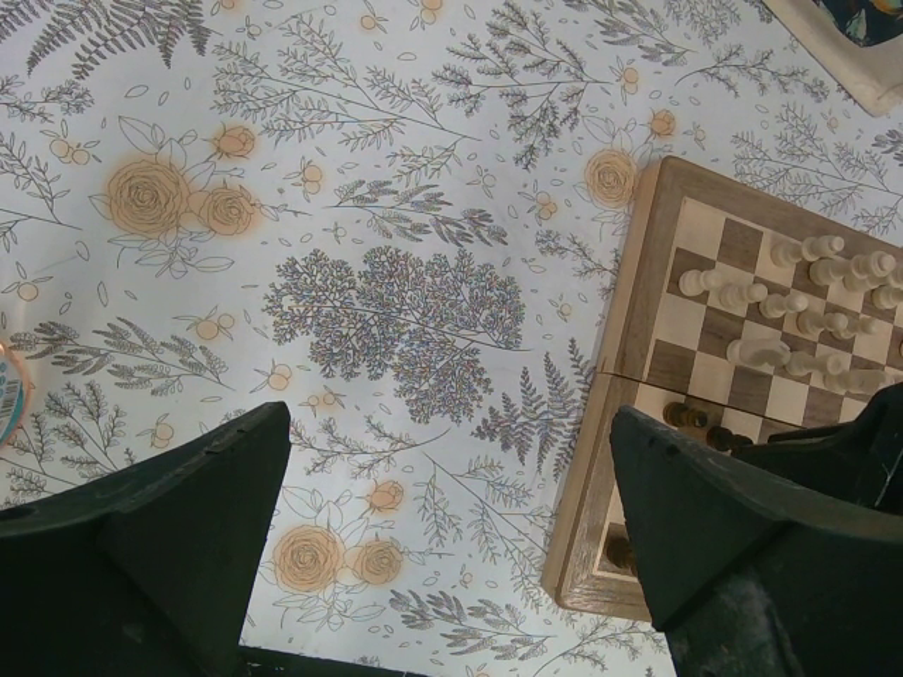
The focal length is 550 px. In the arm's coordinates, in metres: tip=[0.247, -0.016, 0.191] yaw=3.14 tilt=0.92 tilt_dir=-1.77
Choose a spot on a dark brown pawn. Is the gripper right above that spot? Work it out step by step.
Dark brown pawn: pixel (679, 415)
Going straight down, the gripper lands at: (375, 383)
Offset right in the picture ~ 0.184 m
Offset up in the picture ~ -0.019 m
Picture right, in the arm's axes = (cos(yaw), sin(yaw)) = (cos(3.14), sin(3.14)) = (-1.000, 0.002)
Picture up, in the arm's axes = (-sin(yaw), cos(yaw)) = (-0.002, -1.000)
Move = offset right * picture right + offset up * picture up = 0.184 * (-1.000, 0.002) + (-0.019) * (-0.002, -1.000) = (-0.184, 0.019) m
Target = tip + move = (0.247, -0.016) + (-0.184, 0.019) = (0.063, 0.003) m
Distance to move = sqrt((-0.184)**2 + 0.019**2) = 0.185 m
Lined up (within 0.02 m)? 0.185 >= 0.02, so no
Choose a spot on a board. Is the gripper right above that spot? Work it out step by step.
Board: pixel (700, 219)
Going straight down, the gripper lands at: (375, 383)
Offset right in the picture ~ 0.202 m
Offset up in the picture ~ 0.105 m
Picture right, in the arm's axes = (cos(yaw), sin(yaw)) = (cos(3.14), sin(3.14)) = (-1.000, 0.002)
Picture up, in the arm's axes = (-sin(yaw), cos(yaw)) = (-0.002, -1.000)
Move = offset right * picture right + offset up * picture up = 0.202 * (-1.000, 0.002) + 0.105 * (-0.002, -1.000) = (-0.202, -0.105) m
Target = tip + move = (0.247, -0.016) + (-0.202, -0.105) = (0.045, -0.121) m
Distance to move = sqrt((-0.202)**2 + (-0.105)**2) = 0.228 m
Lined up (within 0.02 m)? 0.228 >= 0.02, so no
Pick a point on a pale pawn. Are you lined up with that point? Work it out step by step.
Pale pawn: pixel (776, 306)
Going straight down, the gripper lands at: (375, 383)
Offset right in the picture ~ 0.251 m
Offset up in the picture ~ 0.050 m
Picture right, in the arm's axes = (cos(yaw), sin(yaw)) = (cos(3.14), sin(3.14)) = (-1.000, 0.002)
Picture up, in the arm's axes = (-sin(yaw), cos(yaw)) = (-0.002, -1.000)
Move = offset right * picture right + offset up * picture up = 0.251 * (-1.000, 0.002) + 0.050 * (-0.002, -1.000) = (-0.251, -0.049) m
Target = tip + move = (0.247, -0.016) + (-0.251, -0.049) = (-0.004, -0.065) m
Distance to move = sqrt((-0.251)**2 + (-0.049)**2) = 0.256 m
Lined up (within 0.02 m)? 0.256 >= 0.02, so no
